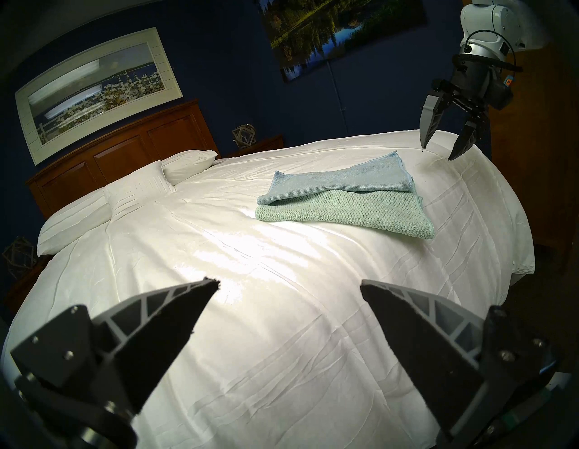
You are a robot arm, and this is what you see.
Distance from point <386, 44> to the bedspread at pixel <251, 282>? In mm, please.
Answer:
1469 mm.
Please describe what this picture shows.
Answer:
Two folded textiles, one blue and one pale green, lie on a white-covered bed with pillows and a wooden headboard, while a second robotic gripper is visible at the upper right.
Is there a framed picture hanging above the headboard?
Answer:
Yes, there is.
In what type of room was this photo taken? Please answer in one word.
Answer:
Bedroom
